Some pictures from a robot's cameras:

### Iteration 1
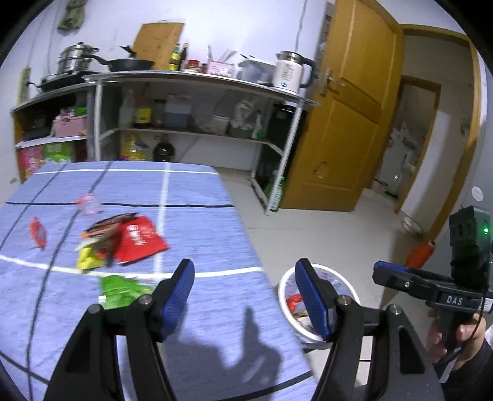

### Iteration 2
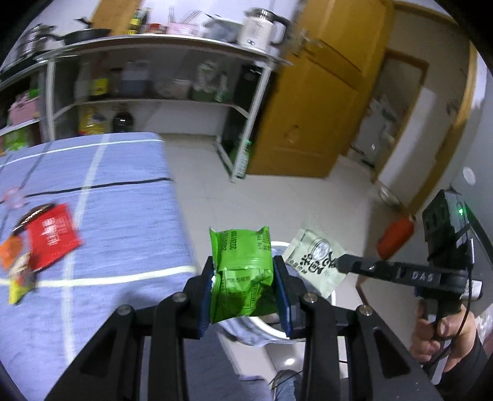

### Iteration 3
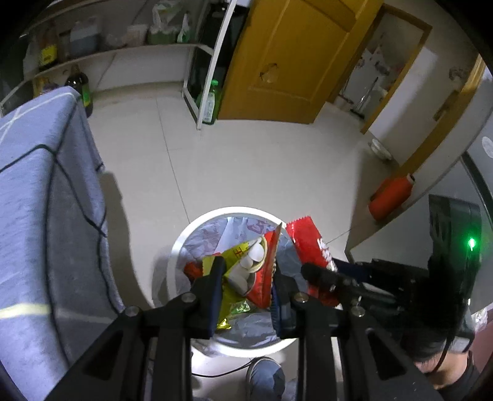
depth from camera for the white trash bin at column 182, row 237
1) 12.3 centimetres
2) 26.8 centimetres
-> 2)
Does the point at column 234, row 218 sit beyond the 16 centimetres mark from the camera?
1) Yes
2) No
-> 1)
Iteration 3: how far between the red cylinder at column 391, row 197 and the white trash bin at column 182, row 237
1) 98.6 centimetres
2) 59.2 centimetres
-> 1)
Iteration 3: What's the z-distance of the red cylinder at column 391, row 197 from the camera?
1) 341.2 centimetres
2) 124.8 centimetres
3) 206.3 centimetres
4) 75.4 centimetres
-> 4)
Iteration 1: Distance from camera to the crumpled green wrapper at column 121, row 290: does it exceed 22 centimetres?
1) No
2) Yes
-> 1)
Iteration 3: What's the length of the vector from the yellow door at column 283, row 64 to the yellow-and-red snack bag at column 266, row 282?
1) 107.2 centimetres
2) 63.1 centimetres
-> 1)
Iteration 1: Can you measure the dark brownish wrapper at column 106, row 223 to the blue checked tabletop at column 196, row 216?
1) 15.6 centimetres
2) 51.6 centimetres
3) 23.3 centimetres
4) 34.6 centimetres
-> 1)
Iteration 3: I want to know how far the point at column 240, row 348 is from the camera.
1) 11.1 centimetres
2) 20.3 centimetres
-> 2)
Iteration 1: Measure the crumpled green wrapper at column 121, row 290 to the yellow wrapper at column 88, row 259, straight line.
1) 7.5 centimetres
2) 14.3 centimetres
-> 1)
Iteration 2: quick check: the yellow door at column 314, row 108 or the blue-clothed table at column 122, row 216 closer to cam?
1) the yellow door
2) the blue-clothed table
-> 2)
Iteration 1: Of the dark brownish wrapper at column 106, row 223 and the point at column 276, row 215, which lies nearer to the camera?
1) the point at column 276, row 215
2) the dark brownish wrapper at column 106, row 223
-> 2)
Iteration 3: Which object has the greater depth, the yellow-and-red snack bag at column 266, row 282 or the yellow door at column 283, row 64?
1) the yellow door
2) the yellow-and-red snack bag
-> 1)
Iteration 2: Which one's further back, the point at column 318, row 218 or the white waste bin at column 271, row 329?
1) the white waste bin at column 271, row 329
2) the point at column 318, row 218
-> 2)
